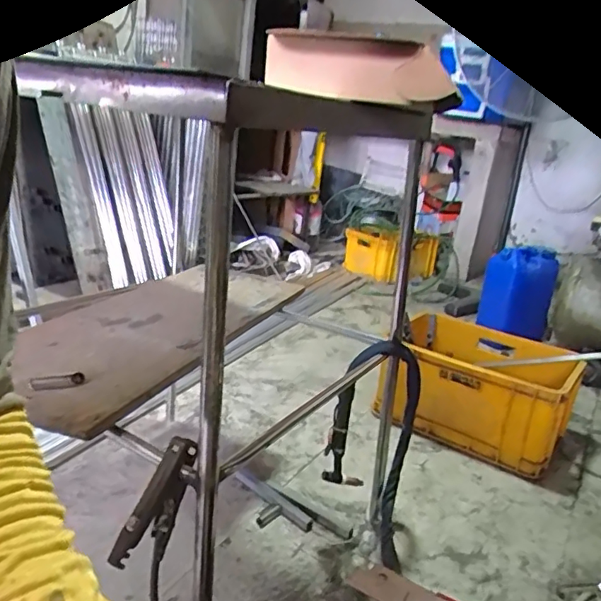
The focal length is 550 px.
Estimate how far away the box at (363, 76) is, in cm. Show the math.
Opposite edges: (265, 59), (454, 83)
Physical span: about 23.8 cm
Span in the image = sqrt((454 - 265)^2 + (83 - 59)^2) = 191 px
Distance from the camera = focal length * physical span / span in the image = 550 * 23.8 / 191 = 68.5 cm
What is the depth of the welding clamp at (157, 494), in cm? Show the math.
Opposite edges: (188, 439), (118, 568)
Physical span: about 17.5 cm
Span in the image = sqrt((188 - 118)^2 + (568 - 439)^2) = 147 px
Distance from the camera = focal length * physical span / span in the image = 550 * 17.5 / 147 = 65.5 cm
